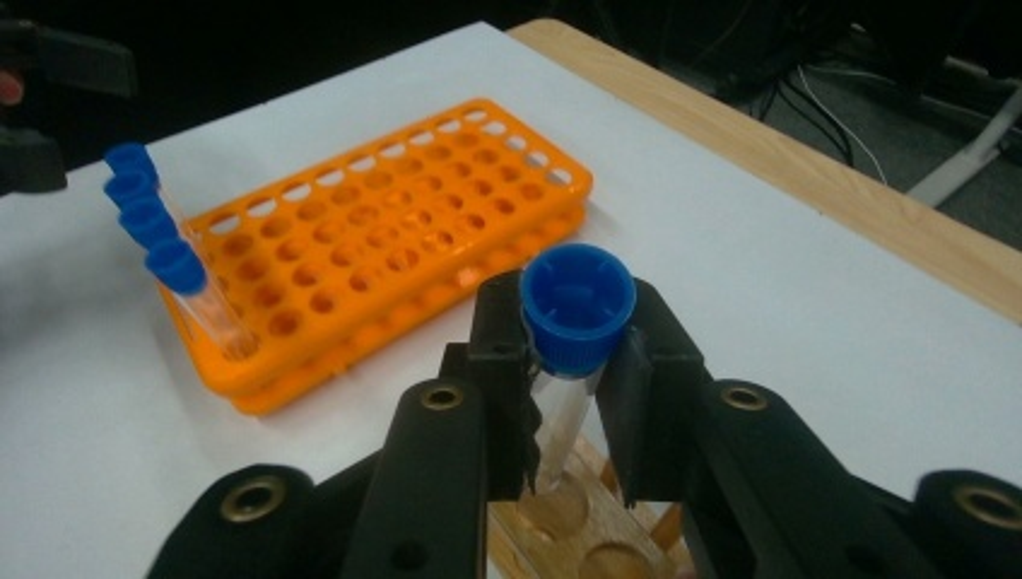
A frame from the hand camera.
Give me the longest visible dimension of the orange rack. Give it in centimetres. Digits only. 23.9
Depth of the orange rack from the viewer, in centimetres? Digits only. 29.3
